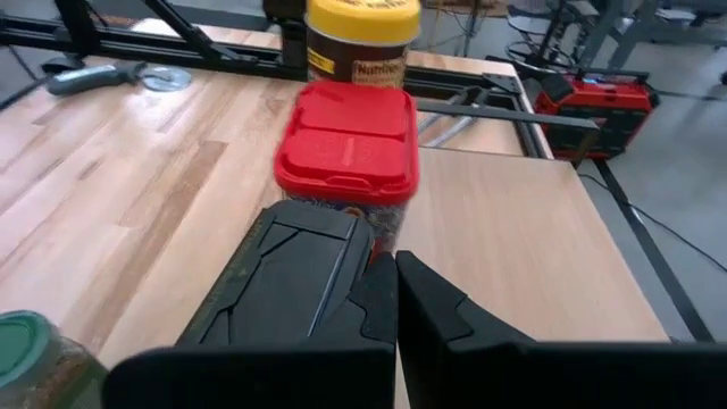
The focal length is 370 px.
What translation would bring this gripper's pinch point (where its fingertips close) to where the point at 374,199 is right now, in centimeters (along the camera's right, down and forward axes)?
(-0.6, -2.0, 0.6)

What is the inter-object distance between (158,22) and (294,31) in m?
0.38

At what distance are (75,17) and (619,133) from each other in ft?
7.14

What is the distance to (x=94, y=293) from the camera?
32.7 cm

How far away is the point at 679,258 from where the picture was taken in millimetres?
1570

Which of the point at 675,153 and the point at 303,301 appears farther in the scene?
the point at 675,153

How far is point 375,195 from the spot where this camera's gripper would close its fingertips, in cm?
2.3

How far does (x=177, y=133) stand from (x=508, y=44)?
9.403 feet

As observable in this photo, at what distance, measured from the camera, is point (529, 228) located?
0.724 ft

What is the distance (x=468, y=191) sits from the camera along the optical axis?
0.24 m

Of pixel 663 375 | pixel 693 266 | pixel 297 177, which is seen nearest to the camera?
pixel 663 375

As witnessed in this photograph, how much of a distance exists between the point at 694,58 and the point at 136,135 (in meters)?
4.33

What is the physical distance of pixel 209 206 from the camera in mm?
413

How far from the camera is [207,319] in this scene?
0.08 metres

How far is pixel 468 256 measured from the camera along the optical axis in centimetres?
20.2

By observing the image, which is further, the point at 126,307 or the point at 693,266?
the point at 693,266

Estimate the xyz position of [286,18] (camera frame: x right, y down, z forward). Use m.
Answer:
(-0.112, -0.282, 0.557)

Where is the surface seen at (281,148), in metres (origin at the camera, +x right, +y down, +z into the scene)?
(-0.027, -0.019, 0.124)

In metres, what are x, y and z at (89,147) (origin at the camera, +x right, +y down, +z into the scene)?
(-0.347, -0.074, 0.467)

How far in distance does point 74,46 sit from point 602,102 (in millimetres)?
1970

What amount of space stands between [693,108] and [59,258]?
348.6cm

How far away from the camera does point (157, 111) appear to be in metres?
0.54

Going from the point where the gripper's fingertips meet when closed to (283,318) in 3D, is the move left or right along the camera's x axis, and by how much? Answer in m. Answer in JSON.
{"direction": "left", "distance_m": 0.028}

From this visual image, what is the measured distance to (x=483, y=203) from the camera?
23.3 cm

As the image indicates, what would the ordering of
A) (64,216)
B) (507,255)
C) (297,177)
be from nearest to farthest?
(297,177) < (507,255) < (64,216)

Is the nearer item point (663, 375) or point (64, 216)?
point (663, 375)

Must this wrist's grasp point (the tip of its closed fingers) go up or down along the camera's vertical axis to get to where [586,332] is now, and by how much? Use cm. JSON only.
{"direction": "down", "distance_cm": 4.2}
